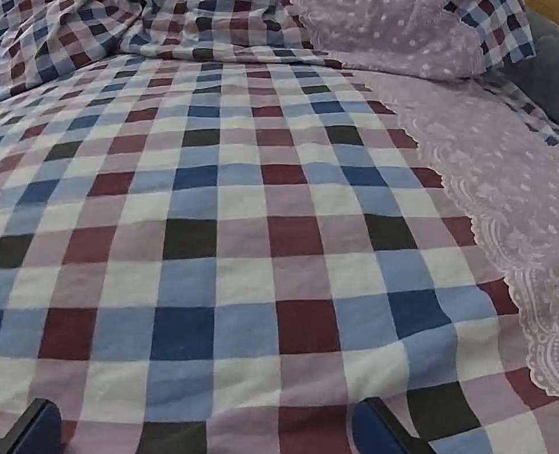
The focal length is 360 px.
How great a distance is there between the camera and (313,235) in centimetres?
16.9

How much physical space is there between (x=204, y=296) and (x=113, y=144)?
0.15 m

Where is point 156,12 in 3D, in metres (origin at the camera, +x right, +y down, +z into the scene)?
(-0.160, -0.333, 0.442)

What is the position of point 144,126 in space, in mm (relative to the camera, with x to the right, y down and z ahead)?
(-97, -79, 247)

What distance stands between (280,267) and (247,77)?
25.5 centimetres

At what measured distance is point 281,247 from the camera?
6.38 inches

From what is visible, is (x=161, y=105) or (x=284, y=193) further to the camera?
(x=161, y=105)

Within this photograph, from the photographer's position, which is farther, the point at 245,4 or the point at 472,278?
the point at 245,4

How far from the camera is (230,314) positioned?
13.5 centimetres

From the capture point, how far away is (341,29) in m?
0.46

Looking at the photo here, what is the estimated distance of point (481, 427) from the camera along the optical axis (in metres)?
0.10

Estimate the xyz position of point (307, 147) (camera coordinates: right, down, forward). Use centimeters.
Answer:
(2.0, -5.3, 23.2)

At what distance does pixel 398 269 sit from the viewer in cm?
15.7

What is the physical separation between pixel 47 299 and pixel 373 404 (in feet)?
0.46

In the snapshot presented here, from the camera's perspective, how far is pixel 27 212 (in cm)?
17.0

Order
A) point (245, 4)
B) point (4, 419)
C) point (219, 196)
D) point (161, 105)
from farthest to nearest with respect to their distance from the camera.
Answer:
1. point (245, 4)
2. point (161, 105)
3. point (219, 196)
4. point (4, 419)

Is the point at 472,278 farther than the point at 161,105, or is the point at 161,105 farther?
the point at 161,105

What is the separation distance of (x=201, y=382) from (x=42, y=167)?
0.19m

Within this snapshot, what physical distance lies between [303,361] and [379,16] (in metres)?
0.51

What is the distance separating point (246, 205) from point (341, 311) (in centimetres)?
7.4

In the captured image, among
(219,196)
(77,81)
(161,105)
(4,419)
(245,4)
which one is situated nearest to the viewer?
(4,419)

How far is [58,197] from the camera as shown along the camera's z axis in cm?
17.9

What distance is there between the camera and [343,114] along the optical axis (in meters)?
0.27
